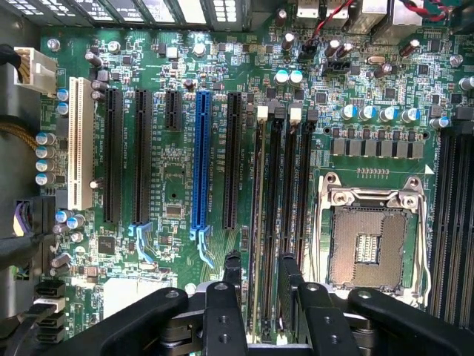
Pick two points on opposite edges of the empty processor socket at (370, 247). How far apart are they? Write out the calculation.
Real size ≈ 4.7 cm
Edge pixels: (332, 245), (401, 249)
Size in pixels = √((401 − 332)² + (249 − 245)²) = 69 px
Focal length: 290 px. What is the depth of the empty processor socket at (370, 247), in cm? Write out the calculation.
Distance = focal length × real size / size in pixels = 290 × 4.7 / 69 = 19.8 cm
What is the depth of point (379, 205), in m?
0.20
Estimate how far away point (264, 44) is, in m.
0.19
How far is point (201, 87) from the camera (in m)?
0.20
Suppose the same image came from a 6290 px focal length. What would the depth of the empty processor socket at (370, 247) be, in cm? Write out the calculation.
Distance = focal length × real size / size in pixels = 6290 × 4.7 / 69 = 428.4 cm
